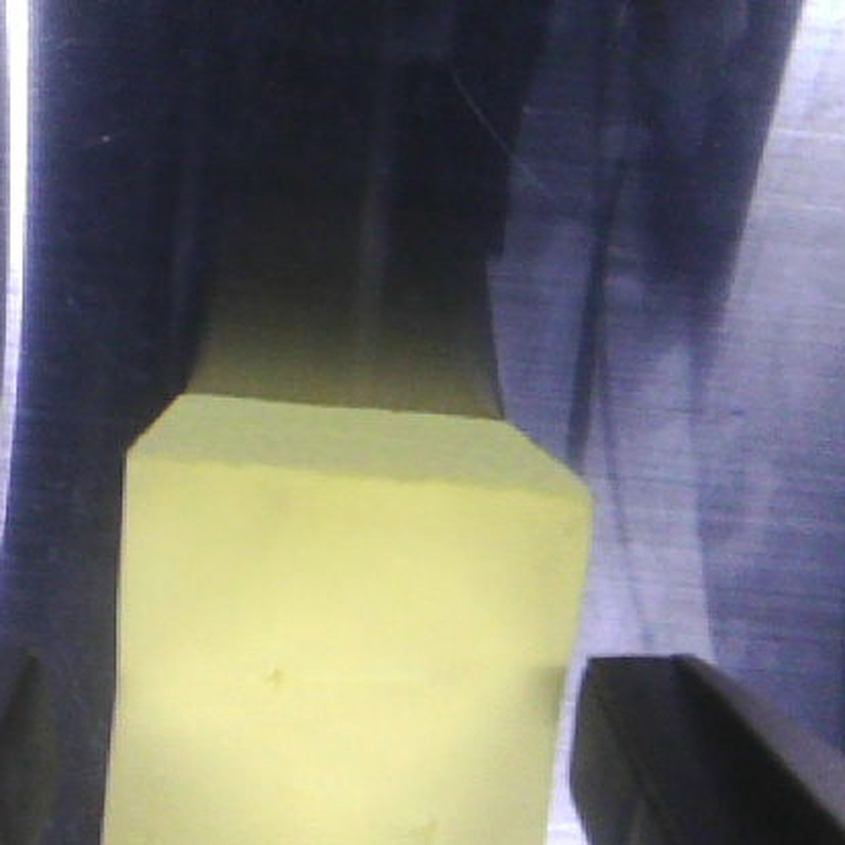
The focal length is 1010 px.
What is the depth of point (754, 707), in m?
0.097
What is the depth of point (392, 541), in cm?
12.4
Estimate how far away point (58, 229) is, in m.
0.181
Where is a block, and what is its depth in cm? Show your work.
Pixel: (356, 580)
Edge pixels: (120, 642), (561, 676)
Size in pixels = sqrt((561 - 120)^2 + (676 - 642)^2) = 442 px
True size ≈ 5.5 cm
Distance from the camera = focal length * true size / size in pixels = 1010 * 5.5 / 442 = 12.6 cm
